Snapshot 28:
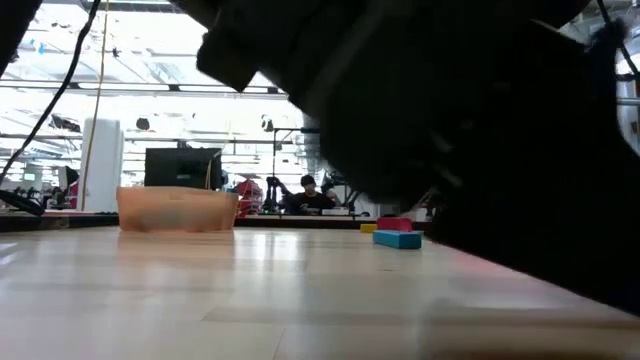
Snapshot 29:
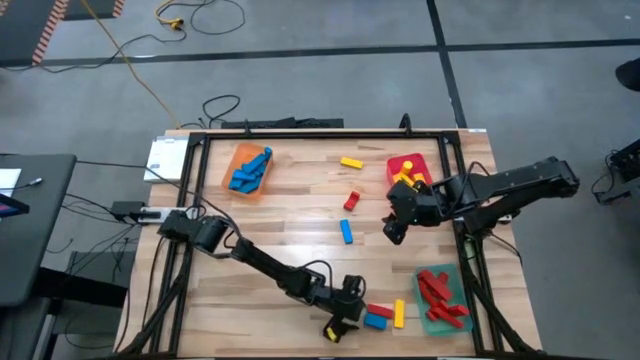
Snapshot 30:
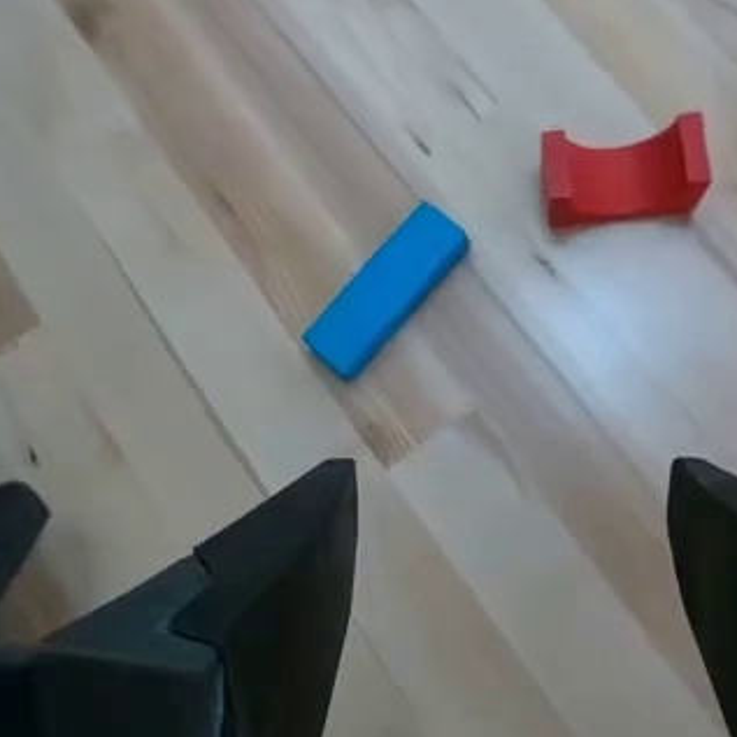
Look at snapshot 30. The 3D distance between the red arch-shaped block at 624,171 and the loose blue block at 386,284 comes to 0.106 meters.
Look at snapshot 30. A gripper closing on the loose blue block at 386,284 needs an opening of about 0.027 meters.
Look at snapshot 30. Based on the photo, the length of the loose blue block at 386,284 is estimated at 0.076 meters.
